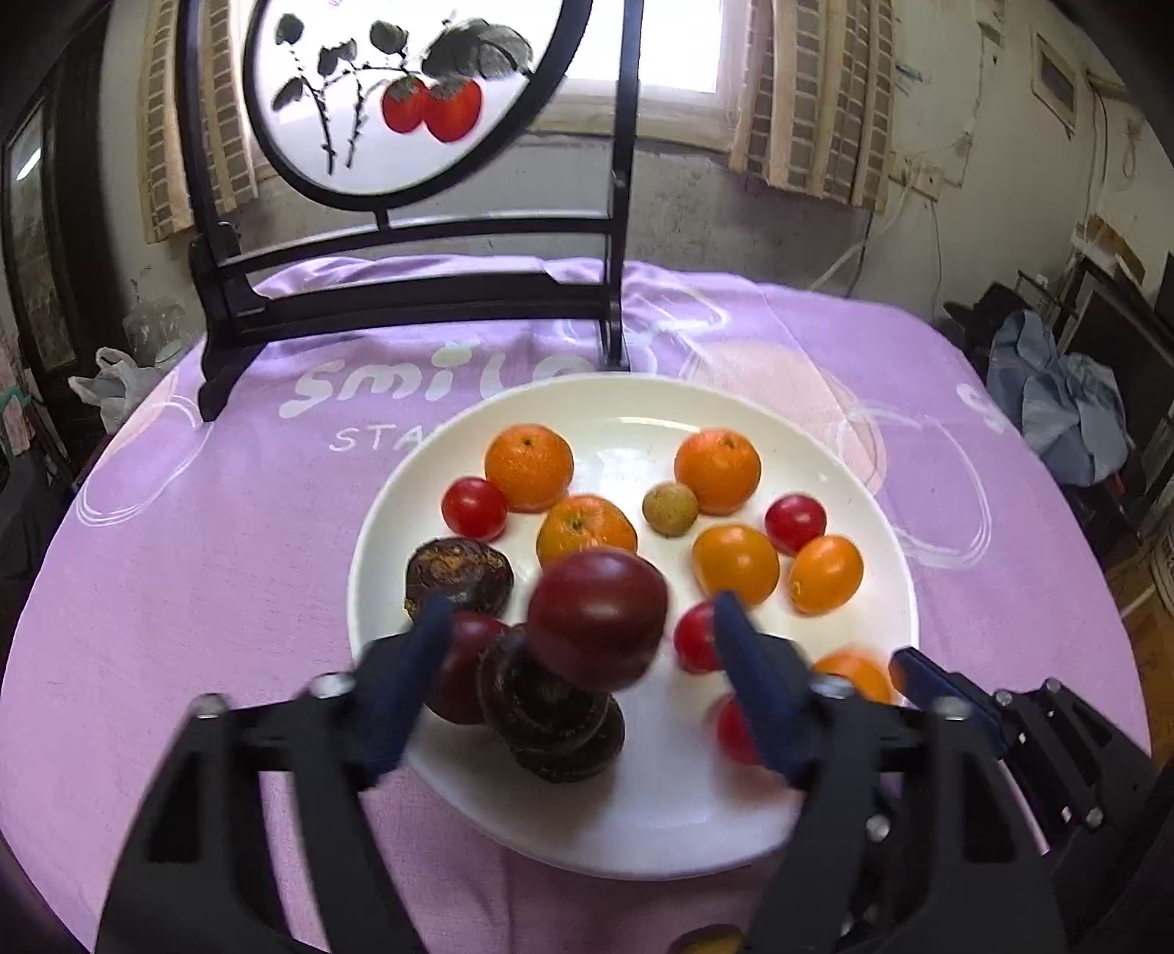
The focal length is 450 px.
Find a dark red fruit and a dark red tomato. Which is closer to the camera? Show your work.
Dark red fruit: pixel (596, 610), depth ≈ 9.6 cm
Dark red tomato: pixel (475, 505), depth ≈ 19.9 cm
Depths: 9.6 < 19.9
Closer: dark red fruit
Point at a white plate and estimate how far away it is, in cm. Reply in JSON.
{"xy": [674, 809], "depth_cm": 13.1}
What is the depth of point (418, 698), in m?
0.084
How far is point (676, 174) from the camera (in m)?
0.746
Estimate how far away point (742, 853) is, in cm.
9.9
